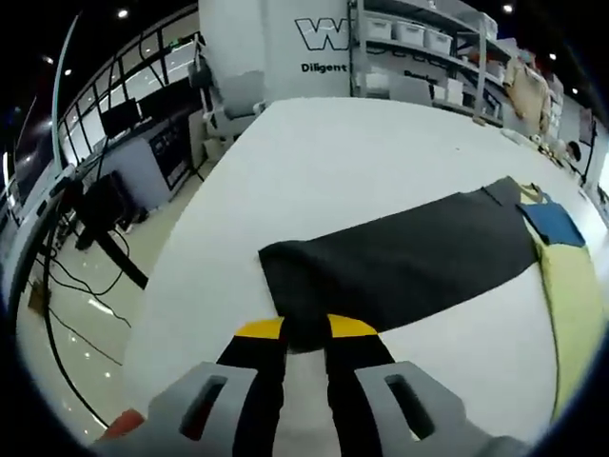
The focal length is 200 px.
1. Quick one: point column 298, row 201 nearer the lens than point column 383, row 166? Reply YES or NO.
YES
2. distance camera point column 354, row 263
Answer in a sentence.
The camera is 5.9 in from point column 354, row 263.
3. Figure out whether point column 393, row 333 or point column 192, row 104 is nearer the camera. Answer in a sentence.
That's point column 393, row 333.
